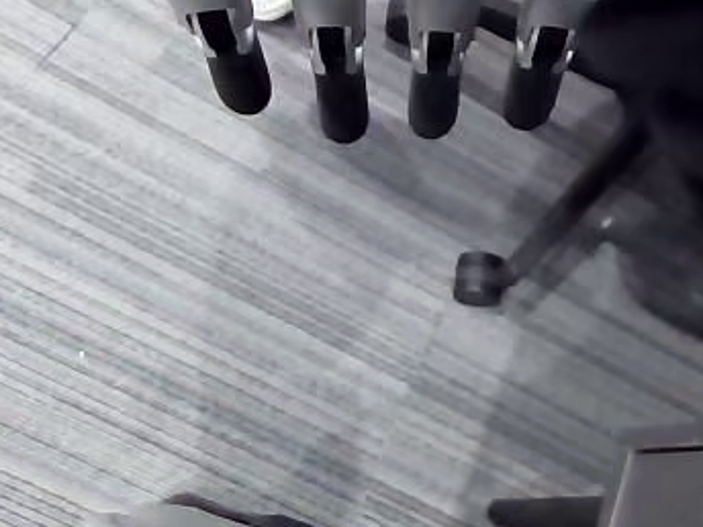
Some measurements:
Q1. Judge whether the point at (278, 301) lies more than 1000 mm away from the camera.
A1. no

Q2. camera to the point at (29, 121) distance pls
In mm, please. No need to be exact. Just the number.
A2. 641

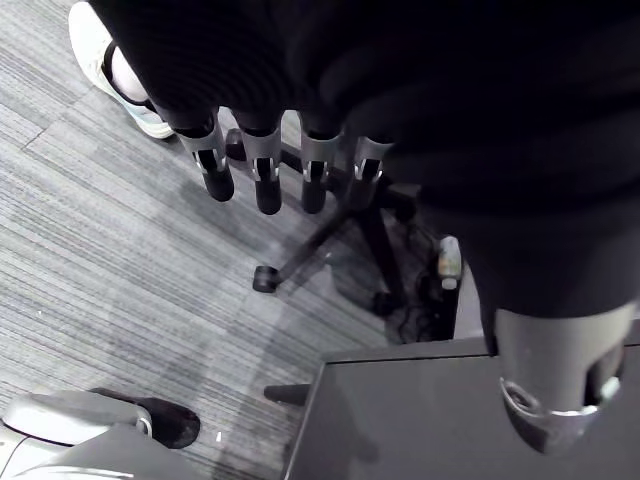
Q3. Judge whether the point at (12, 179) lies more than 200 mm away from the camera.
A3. yes

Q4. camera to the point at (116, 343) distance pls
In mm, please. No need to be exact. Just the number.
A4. 522

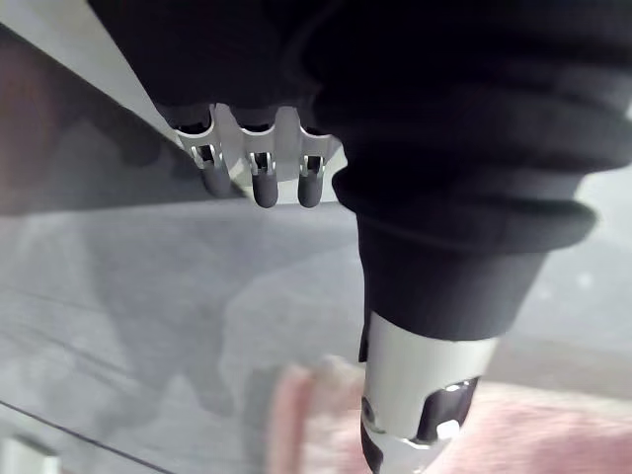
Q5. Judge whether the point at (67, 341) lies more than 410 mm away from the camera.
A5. no

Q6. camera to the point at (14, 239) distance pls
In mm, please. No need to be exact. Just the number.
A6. 294

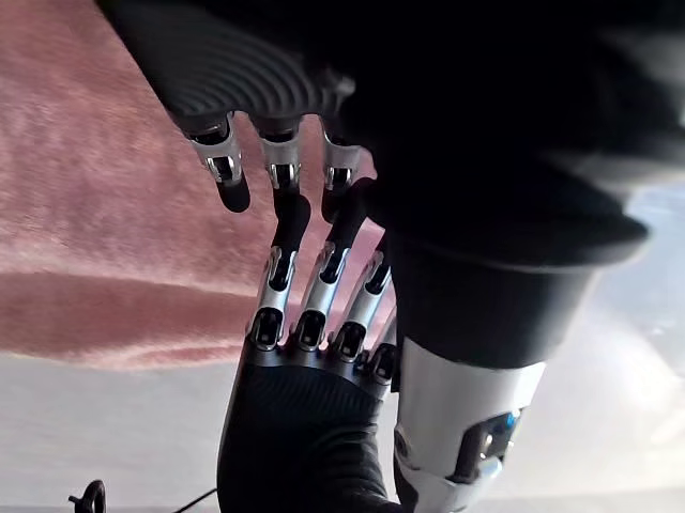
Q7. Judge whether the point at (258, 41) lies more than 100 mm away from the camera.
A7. no

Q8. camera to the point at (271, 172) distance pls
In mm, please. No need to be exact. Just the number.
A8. 166

